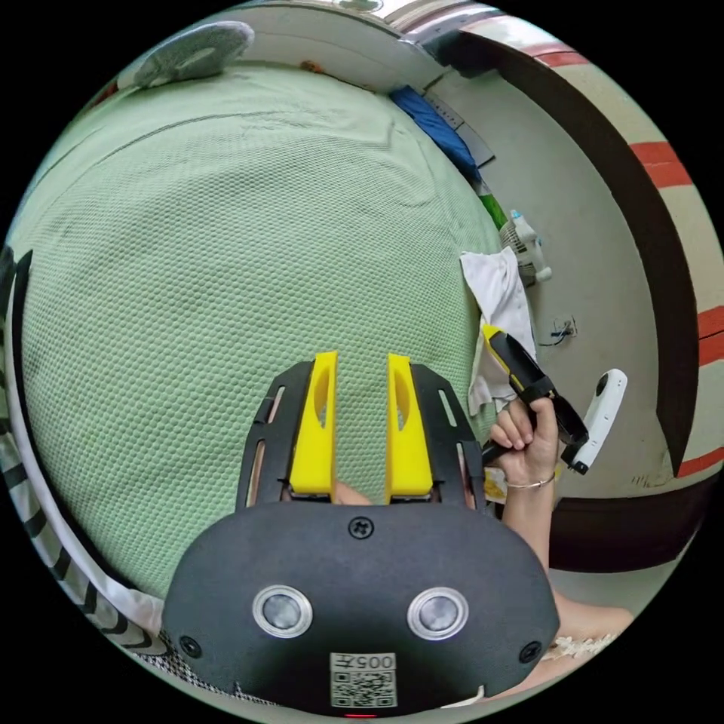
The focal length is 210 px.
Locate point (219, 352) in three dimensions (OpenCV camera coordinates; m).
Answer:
(-0.126, -0.014, 0.156)

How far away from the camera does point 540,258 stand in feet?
1.854

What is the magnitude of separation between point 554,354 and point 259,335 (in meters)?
1.203

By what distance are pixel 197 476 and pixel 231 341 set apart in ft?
0.400

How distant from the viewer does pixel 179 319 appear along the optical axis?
13.7 centimetres

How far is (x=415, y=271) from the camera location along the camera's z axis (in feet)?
0.980

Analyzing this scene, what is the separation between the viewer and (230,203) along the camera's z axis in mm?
161

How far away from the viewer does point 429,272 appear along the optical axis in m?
0.320

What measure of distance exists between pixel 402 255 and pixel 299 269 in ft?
0.533

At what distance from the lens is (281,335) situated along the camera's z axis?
0.190 m

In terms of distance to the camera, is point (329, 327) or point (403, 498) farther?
point (329, 327)

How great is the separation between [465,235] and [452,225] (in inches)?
2.34

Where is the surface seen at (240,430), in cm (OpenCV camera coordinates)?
(-10.8, 5.3, 15.9)

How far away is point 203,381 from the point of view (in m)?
0.146

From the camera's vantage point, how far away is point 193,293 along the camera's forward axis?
14.5 cm

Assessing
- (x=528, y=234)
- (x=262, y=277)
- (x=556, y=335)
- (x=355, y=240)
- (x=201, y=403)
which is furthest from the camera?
(x=556, y=335)

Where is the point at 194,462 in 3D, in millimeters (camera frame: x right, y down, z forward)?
(-144, 79, 132)

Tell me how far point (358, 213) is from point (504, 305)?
40.0cm

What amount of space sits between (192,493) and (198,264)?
0.206 metres

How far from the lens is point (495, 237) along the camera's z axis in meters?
0.627

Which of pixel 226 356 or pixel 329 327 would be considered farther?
pixel 329 327

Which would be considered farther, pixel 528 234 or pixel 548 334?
pixel 548 334

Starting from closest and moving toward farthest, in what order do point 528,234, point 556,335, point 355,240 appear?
1. point 355,240
2. point 528,234
3. point 556,335
